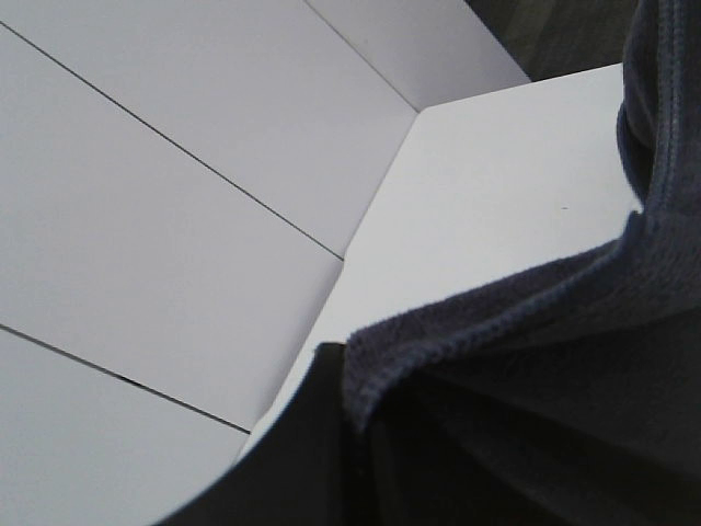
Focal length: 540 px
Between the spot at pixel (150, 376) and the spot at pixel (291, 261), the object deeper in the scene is the spot at pixel (291, 261).
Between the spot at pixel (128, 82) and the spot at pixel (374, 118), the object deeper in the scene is the spot at pixel (374, 118).
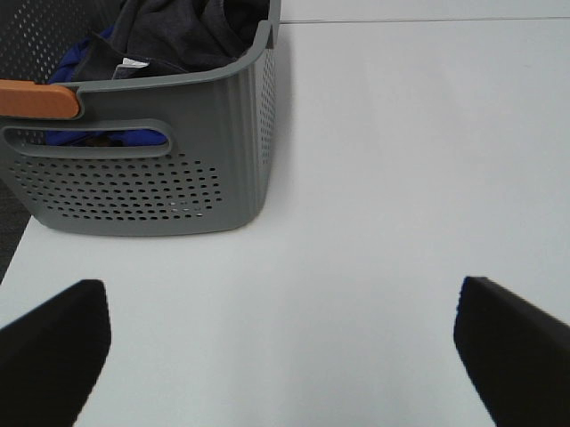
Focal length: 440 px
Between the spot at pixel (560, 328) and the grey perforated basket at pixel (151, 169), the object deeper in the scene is the grey perforated basket at pixel (151, 169).
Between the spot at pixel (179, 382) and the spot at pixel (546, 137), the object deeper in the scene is the spot at pixel (546, 137).
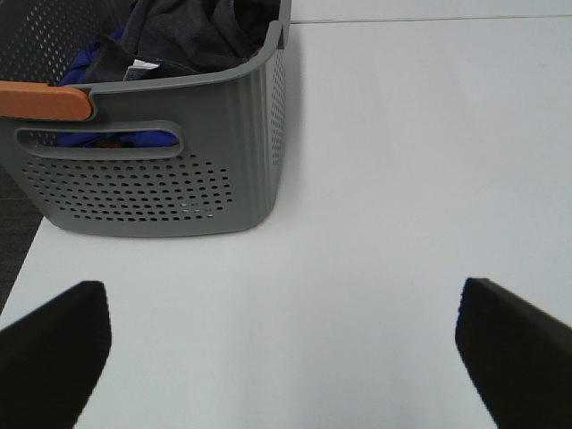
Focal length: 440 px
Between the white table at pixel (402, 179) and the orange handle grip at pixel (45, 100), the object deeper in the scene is the white table.
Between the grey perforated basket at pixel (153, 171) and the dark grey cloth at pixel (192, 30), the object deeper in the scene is the dark grey cloth.
